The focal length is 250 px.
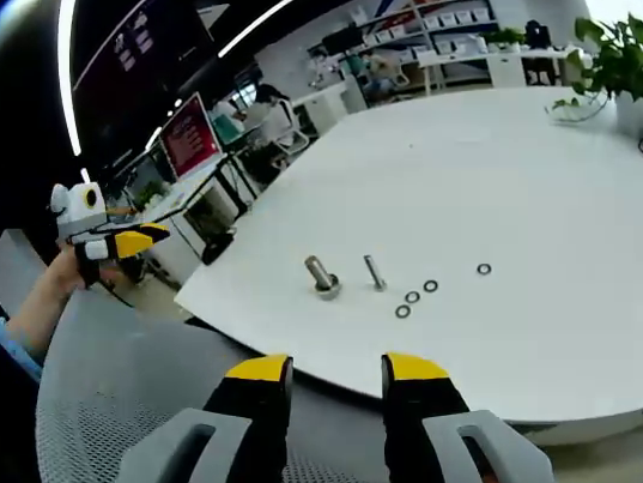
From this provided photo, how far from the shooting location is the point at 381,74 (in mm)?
3410

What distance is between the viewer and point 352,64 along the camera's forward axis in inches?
135.75

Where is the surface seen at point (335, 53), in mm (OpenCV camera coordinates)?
(232, -3156, 3389)

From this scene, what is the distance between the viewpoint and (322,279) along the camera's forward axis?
356 millimetres

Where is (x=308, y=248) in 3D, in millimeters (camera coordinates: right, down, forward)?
(-25, 14, 483)

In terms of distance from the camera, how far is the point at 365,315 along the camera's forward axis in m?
0.313

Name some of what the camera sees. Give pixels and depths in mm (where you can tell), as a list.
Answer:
- white table [547, 161]
- threaded stud [322, 277]: 354 mm
- potted plant [631, 59]

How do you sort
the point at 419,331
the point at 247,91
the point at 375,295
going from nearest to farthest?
the point at 419,331
the point at 375,295
the point at 247,91

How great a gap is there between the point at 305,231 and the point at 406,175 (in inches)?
10.04

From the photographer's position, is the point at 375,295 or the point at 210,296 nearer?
the point at 375,295

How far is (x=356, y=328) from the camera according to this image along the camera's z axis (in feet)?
0.998

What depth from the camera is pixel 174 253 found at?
208.9cm

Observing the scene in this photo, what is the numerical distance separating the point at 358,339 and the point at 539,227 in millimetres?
309

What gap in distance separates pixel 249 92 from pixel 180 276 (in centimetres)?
357.1

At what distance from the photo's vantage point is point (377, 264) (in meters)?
0.372

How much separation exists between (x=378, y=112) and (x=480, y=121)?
586mm

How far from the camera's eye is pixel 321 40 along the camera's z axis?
3267mm

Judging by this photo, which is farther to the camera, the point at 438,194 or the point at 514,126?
the point at 514,126
